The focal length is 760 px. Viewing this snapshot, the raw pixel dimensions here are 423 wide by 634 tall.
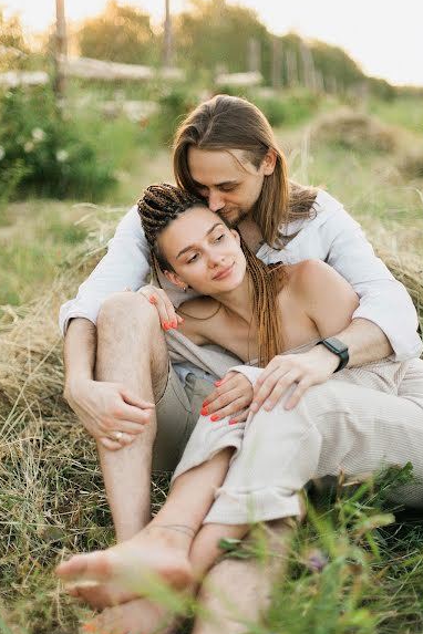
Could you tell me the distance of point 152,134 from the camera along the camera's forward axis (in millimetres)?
9155

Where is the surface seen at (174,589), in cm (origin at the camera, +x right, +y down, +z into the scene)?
(-8, 56, 157)

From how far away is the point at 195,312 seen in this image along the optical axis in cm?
238

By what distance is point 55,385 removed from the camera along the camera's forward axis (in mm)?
2969

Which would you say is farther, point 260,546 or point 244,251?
point 244,251

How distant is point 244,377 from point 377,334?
421 millimetres

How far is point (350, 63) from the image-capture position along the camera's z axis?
1285 inches

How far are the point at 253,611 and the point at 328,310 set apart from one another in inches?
39.2

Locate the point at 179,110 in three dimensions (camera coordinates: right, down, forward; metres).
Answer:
(-0.41, -2.68, 9.93)

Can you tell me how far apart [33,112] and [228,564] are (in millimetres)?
5839

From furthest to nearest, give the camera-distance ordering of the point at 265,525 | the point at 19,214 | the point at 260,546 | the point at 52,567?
the point at 19,214 → the point at 52,567 → the point at 265,525 → the point at 260,546

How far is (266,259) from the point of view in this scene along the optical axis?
2.49 meters

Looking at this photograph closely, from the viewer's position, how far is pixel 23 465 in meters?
2.46

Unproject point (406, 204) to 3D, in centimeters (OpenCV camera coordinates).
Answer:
(116, -67, 453)

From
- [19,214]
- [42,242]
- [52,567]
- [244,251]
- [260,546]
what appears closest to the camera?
[260,546]

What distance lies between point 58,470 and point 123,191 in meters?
4.54

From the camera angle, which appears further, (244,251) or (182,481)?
(244,251)

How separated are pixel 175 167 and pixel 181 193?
6.5 inches

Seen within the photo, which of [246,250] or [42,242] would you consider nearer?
[246,250]

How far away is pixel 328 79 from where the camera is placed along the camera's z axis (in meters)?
30.4

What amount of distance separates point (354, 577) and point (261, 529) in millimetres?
245

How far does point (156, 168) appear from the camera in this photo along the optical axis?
7932 mm

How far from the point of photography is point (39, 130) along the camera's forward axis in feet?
21.0
